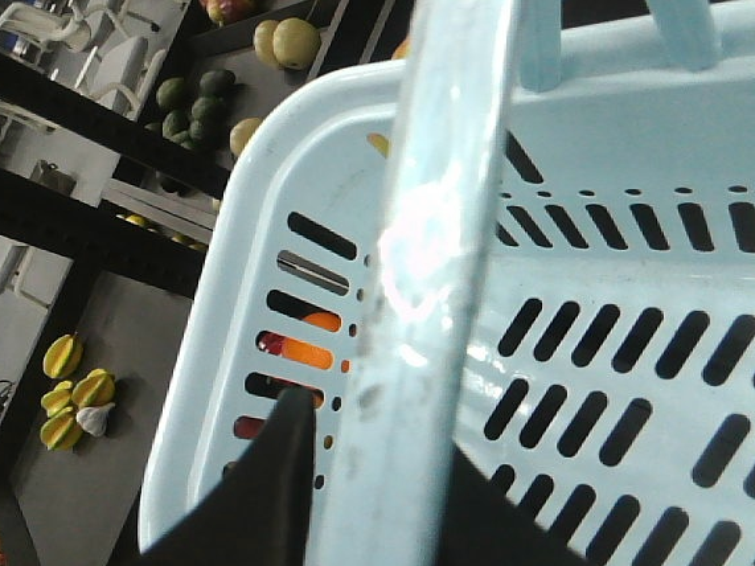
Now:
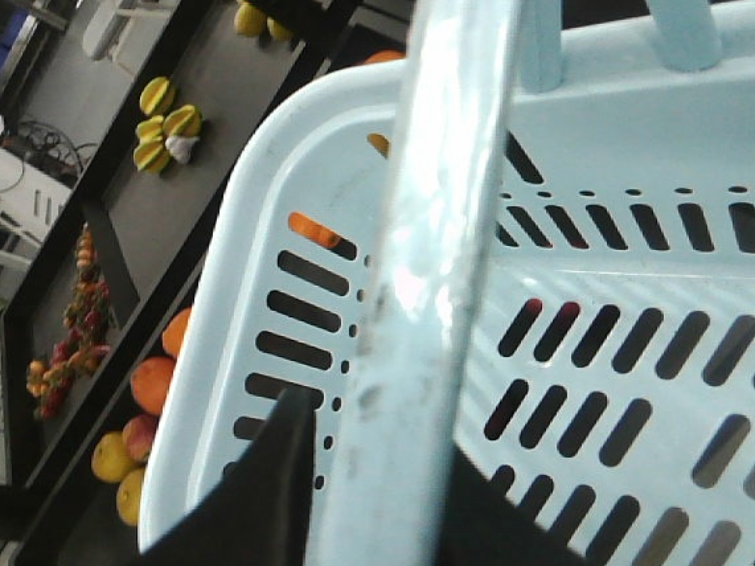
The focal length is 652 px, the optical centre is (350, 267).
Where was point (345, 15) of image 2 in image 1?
hidden
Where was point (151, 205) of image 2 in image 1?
[67, 489]
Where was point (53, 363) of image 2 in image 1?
out of view
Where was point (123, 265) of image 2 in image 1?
out of view
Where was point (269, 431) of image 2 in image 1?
on the gripper
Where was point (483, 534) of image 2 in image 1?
on the gripper
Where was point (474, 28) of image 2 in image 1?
moved
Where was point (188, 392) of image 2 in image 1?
moved
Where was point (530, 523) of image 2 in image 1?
on the gripper
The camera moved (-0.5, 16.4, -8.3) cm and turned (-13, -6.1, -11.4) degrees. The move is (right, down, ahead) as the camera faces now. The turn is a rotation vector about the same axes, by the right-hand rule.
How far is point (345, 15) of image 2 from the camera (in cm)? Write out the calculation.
Same point in image 1: hidden, so can't triangulate
Estimated depth ≈ 101.5 cm
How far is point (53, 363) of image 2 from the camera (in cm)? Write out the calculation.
Same point in image 1: out of view, so can't triangulate
Estimated depth ≈ 149.9 cm
